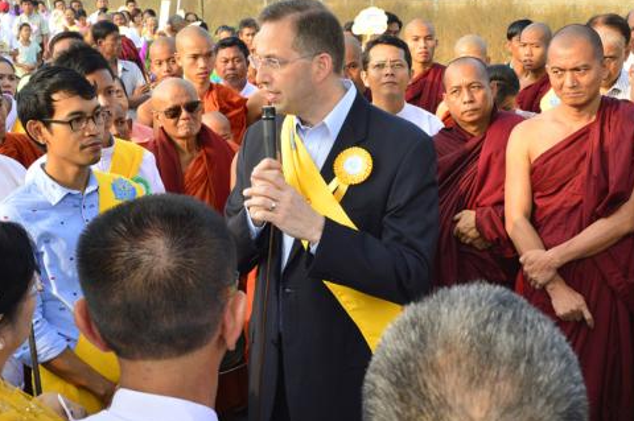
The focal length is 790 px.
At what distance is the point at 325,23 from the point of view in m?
2.62

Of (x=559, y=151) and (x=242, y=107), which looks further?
(x=242, y=107)

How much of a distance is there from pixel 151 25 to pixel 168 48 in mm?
8319

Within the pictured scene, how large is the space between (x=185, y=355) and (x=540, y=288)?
7.19 feet

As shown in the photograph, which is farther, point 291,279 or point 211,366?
point 291,279

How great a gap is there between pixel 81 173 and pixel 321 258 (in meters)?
1.09

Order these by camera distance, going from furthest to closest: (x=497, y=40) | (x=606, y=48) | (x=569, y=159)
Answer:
(x=497, y=40), (x=606, y=48), (x=569, y=159)

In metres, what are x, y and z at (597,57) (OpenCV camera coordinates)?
(1.15, -0.63, 3.24)

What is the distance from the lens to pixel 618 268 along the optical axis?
320 cm

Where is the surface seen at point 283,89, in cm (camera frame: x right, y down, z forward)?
(-11, -40, 258)

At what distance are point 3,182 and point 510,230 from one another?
238 centimetres

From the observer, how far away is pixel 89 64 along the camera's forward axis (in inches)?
171

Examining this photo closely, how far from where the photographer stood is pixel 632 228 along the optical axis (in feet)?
10.4

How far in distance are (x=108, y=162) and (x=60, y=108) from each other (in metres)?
0.72

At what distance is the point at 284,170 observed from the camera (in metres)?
2.58

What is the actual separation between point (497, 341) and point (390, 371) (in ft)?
0.47

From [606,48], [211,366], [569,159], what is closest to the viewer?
[211,366]

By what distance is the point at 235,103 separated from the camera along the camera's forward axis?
556 cm

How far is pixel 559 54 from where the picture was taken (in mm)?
3237

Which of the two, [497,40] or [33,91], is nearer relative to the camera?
[33,91]

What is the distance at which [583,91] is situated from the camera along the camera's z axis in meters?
3.25

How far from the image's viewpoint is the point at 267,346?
2.61 m

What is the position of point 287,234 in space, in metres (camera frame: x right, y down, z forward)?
(-0.09, 0.07, 2.39)
